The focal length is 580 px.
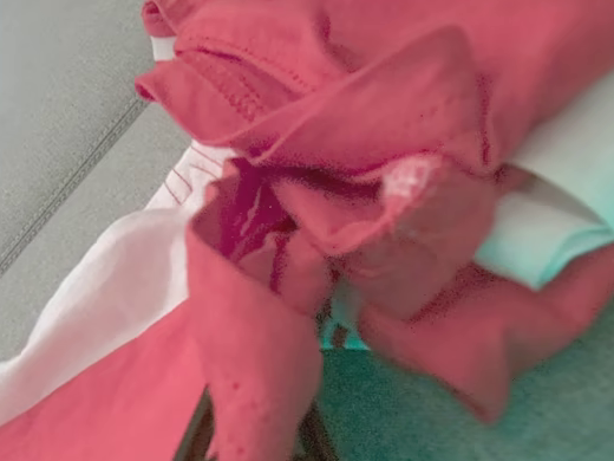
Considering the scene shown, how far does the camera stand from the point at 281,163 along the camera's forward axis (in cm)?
12.9

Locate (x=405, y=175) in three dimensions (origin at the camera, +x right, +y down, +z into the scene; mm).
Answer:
(18, -10, 116)

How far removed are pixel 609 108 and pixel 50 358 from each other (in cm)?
17.7

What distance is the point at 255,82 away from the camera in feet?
0.526

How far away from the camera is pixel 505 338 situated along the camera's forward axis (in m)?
0.114

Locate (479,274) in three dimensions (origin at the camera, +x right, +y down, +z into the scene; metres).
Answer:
(0.036, 0.010, 0.126)

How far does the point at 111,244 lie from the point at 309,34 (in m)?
0.104

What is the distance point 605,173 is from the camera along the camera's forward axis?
0.380 ft

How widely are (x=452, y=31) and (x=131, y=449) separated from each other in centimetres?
12.8

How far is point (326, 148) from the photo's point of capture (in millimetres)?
124

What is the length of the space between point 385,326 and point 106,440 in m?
0.096

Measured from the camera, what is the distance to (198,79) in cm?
17.2

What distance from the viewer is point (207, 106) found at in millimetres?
165

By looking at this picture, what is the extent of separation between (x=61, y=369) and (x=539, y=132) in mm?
161

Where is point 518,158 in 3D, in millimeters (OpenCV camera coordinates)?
(42, -14, 124)

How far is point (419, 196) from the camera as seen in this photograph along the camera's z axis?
0.368 feet

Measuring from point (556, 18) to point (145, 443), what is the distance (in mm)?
137

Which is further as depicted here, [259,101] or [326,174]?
[259,101]

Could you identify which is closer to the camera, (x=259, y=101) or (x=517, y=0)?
(x=517, y=0)

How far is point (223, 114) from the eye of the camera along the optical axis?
162 mm
